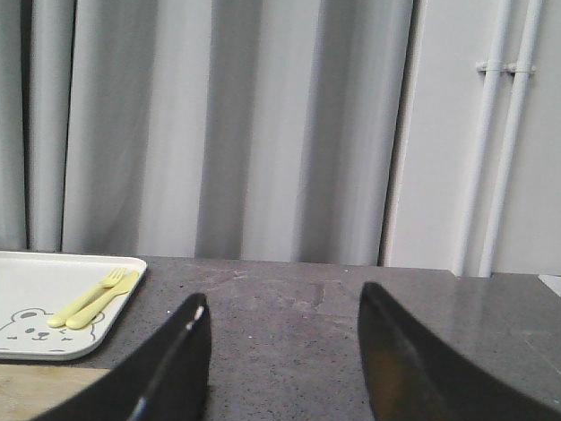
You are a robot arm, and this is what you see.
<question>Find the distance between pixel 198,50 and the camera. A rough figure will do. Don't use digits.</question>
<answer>Twenty-seven inches.</answer>
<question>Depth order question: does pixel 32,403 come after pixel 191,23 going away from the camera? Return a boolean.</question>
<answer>False</answer>
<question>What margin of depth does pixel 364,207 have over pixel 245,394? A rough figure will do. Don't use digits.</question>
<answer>Thirteen inches.</answer>
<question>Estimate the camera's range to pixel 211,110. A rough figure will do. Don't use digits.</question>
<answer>Twenty-eight inches.</answer>
